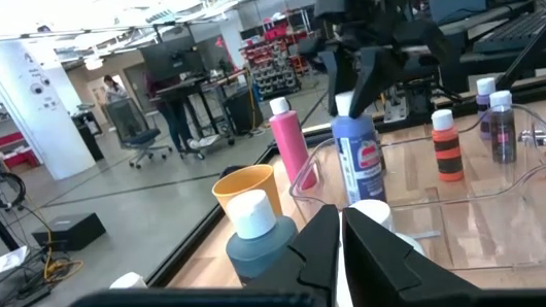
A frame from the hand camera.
### To keep the blue bottle at (360, 154) in view, which half of the photo should you cover, the left or right?
a. left
b. right
a

### To stop the blue bottle at (360, 154) from being pushed sideways into the grey-blue bottle at (266, 231), which side of the blue bottle at (360, 154) should a stopper go on, left or right, as the camera sees it?
a. right
b. left
b

### By the rule that equal-sized things look smaller with distance, which of two equal-sized objects at these positions would seem largest, the grey-blue bottle at (266, 231) or the cup at (247, 177)?
a. the cup
b. the grey-blue bottle
b

### Stretching a string straight from the camera to each, which of the blue bottle at (360, 154) or the grey-blue bottle at (266, 231) needs less string?
a. the blue bottle
b. the grey-blue bottle
b

### If the items were listed from top to bottom as they appear in the image, would the blue bottle at (360, 154) come after the grey-blue bottle at (266, 231)?
a. yes
b. no
b

### Relative to the cup at (247, 177), is a leftward gripper move in the camera view a move away from or toward it?
a. toward
b. away from
a

